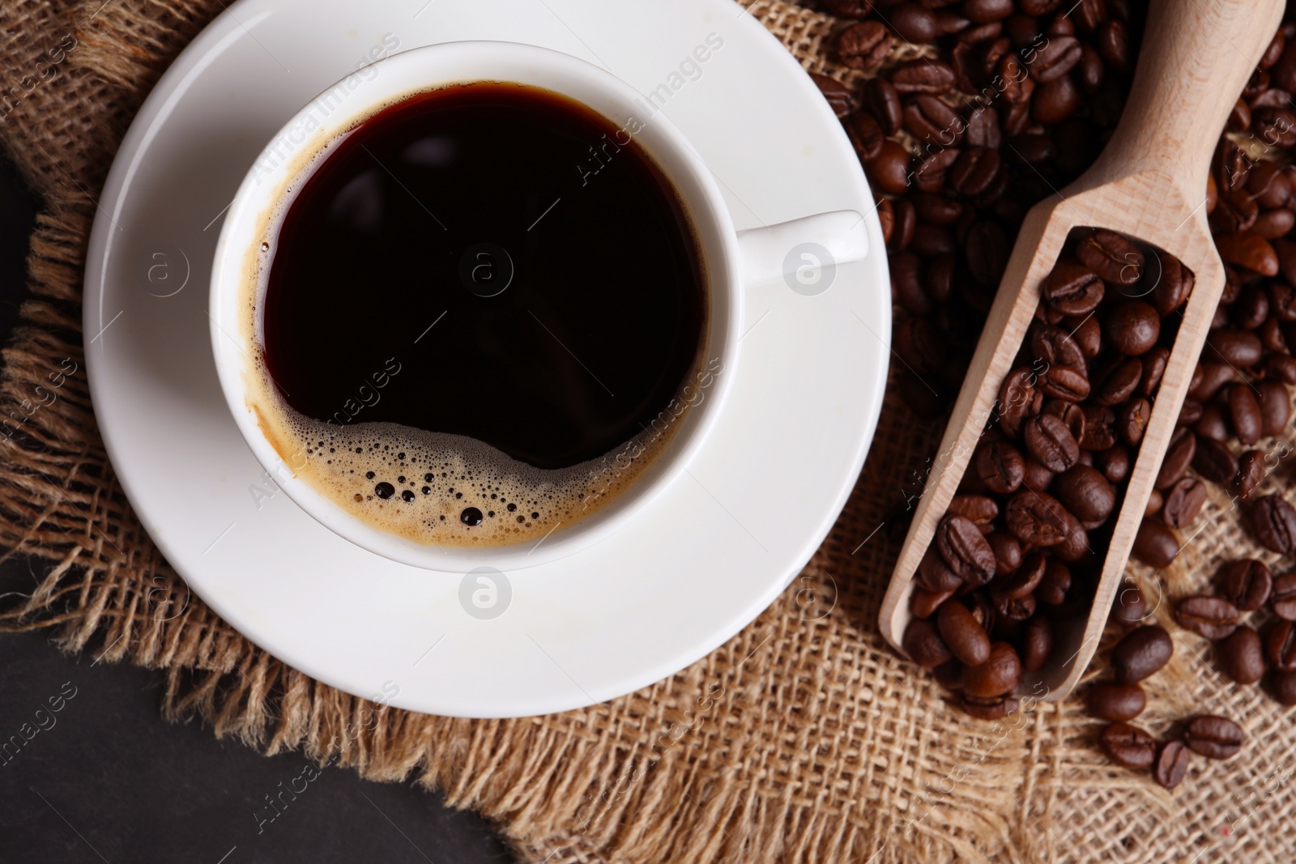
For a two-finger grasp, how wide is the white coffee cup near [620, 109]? It's about 0.09 meters across.
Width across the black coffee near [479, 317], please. About 0.08 meters, judging by the image.
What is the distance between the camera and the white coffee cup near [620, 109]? Roughly 0.22 meters.
